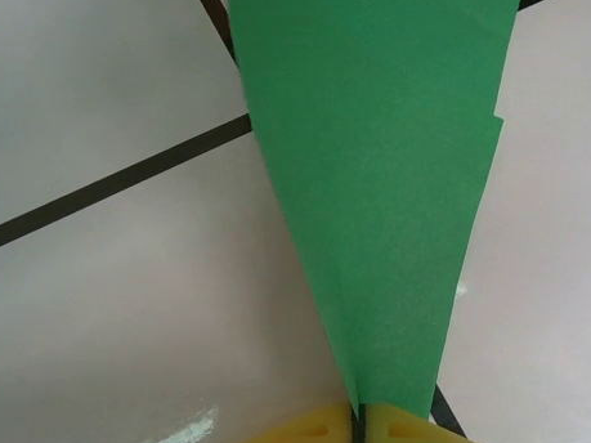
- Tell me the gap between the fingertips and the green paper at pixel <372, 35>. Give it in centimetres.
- approx. 8.2 cm
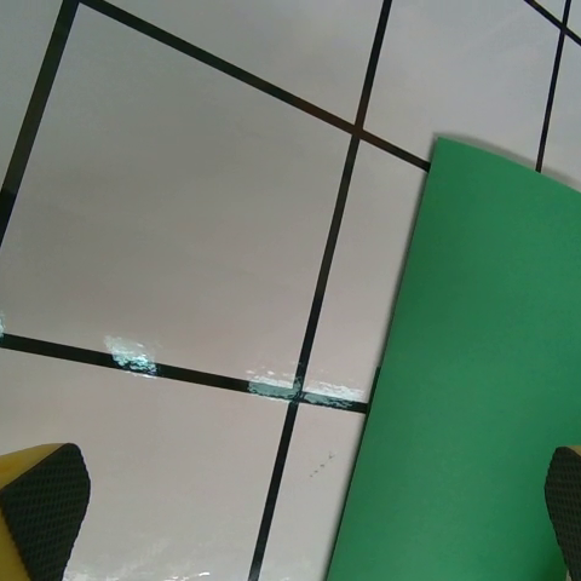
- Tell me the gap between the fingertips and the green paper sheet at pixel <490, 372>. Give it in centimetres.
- approx. 14.0 cm
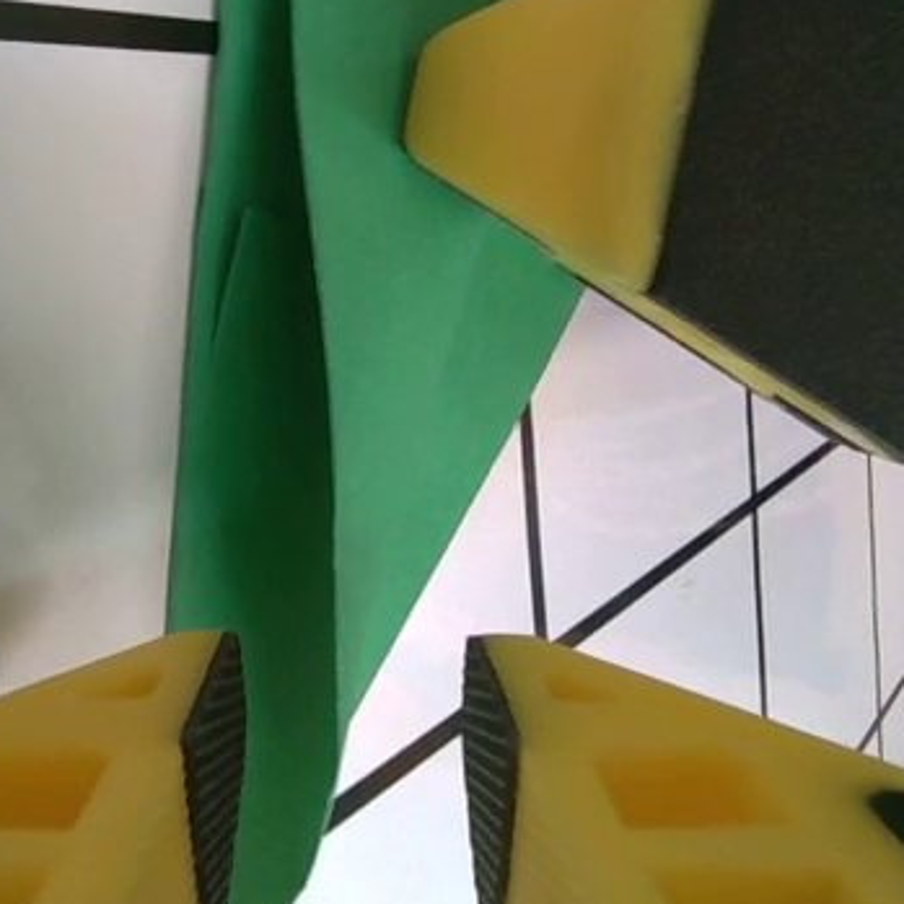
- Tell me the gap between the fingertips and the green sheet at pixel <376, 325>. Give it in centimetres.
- approx. 4.5 cm
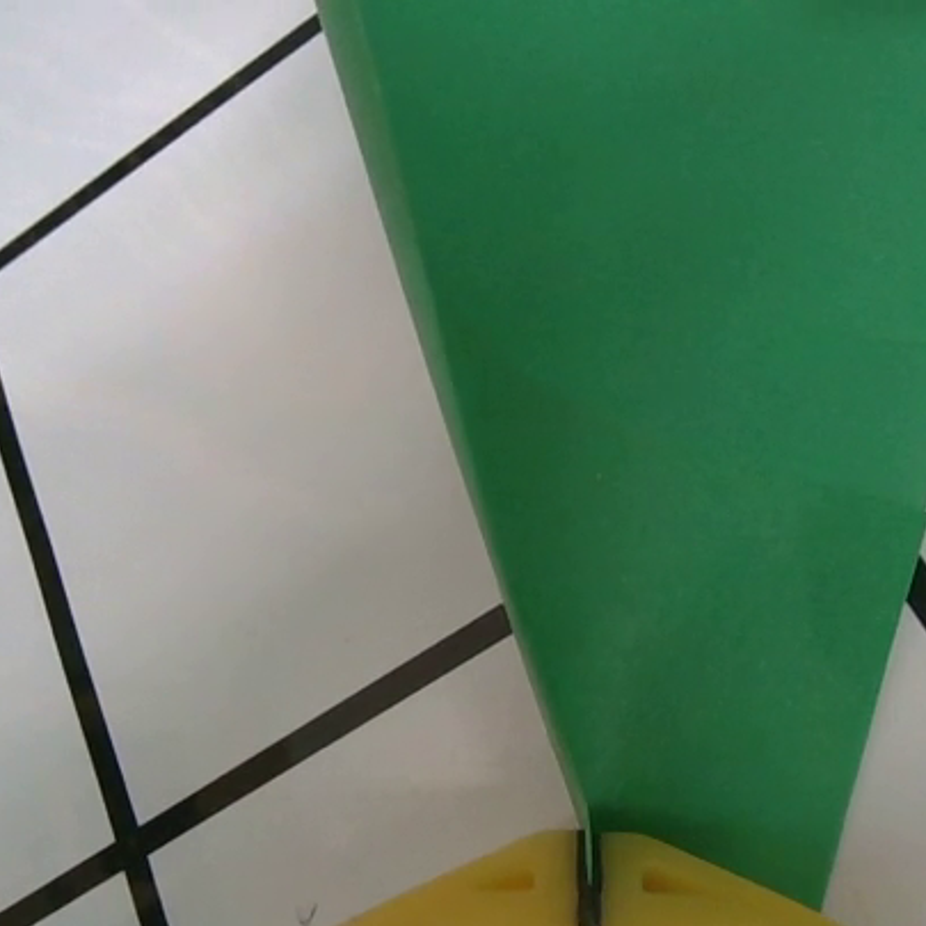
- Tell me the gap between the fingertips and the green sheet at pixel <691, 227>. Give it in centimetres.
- approx. 7.4 cm
